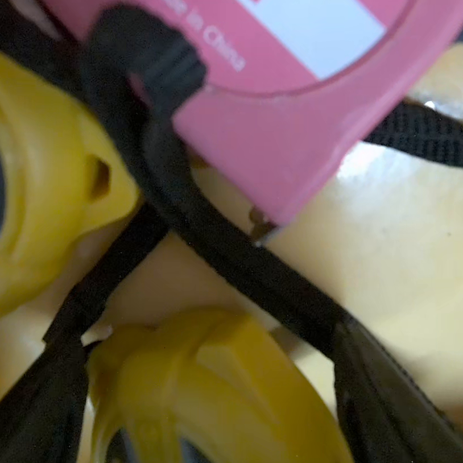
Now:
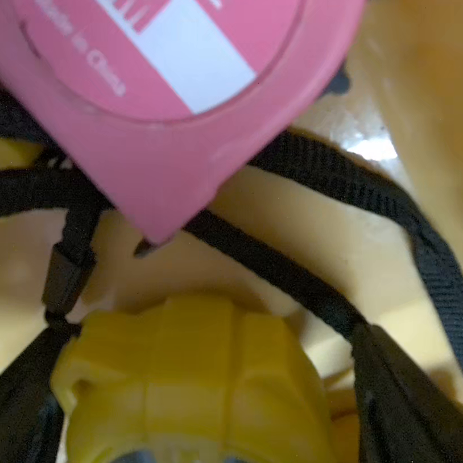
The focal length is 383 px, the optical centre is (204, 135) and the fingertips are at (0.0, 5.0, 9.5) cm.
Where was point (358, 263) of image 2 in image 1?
[462, 235]
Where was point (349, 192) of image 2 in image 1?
[454, 154]
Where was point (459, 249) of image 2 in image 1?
out of view
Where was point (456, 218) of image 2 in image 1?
out of view
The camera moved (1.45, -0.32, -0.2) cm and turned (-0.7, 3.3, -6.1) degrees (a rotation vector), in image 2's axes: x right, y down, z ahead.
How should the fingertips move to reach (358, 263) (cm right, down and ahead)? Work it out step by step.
Same point in image 1: (462, 235)
Lens distortion: small
Corrected for the turn = (462, 235) rotated by (0.7, -3.3, 6.1) degrees = (419, 251)
Parallax in x = 419 - 358 = 61 px
Pixels from centre = 419 - 204 = 215 px
Depth = (focal length × move right - pixels from centre × move ahead) / parallax = (383 × 1.45 - 215 × (-0.2)) / 61 = (555.35 - (-43)) / 61 = 598.35 / 61 = 9.8 cm
Right of the camera ≈ 3.9 cm
Down from the camera ≈ 3.1 cm
From the fingertips = (right, down, depth) - fingertips = (3.9, 3.1, 9.8) - (0.0, 5.0, 9.5) = (3.9, -1.9, 0.3) cm
Between the fingers? maybe
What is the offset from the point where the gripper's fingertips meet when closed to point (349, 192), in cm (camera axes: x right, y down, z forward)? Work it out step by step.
Same point in image 1: (454, 154)
Lens distortion: small
Corrected for the turn = (454, 154) rotated by (0.7, -3.3, 6.1) degrees = (420, 173)
Parallax in x = 420 - 349 = 71 px
Pixels from centre = 420 - 204 = 216 px
Depth = (focal length × move right - pixels from centre × move ahead) / parallax = (383 × 1.45 - 216 × (-0.2)) / 71 = (555.35 - (-43.2)) / 71 = 598.55 / 71 = 8.4 cm
Right of the camera = (x - centre x) × depth / focal length = (349 - 204) × 8.4 / 383 = 3.2 cm
Down from the camera = (y - centre y) × depth / focal length = (192 - 135) × 8.4 / 383 = 1.3 cm
From the fingertips = (right, down, depth) - fingertips = (3.2, 1.3, 8.4) - (0.0, 5.0, 9.5) = (3.2, -3.7, -1.1) cm
Between the fingers? no
